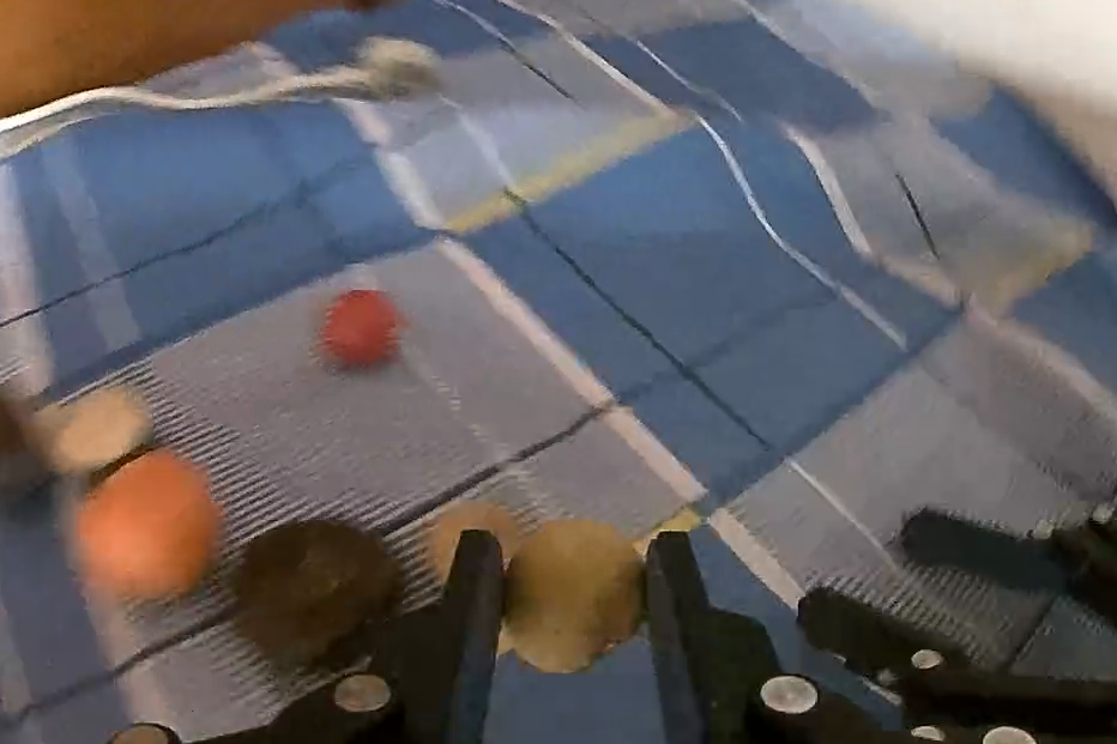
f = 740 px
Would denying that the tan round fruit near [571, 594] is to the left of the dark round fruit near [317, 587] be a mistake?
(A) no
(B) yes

A

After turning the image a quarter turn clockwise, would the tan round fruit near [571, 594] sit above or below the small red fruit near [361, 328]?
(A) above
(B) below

B

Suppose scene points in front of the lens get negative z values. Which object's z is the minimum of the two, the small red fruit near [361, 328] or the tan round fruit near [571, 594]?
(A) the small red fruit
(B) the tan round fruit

A

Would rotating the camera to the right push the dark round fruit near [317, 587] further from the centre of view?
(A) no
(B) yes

B

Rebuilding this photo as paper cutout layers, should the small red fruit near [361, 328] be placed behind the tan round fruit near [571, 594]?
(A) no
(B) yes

B

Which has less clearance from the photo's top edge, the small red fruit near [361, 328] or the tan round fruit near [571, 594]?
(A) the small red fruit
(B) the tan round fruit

A

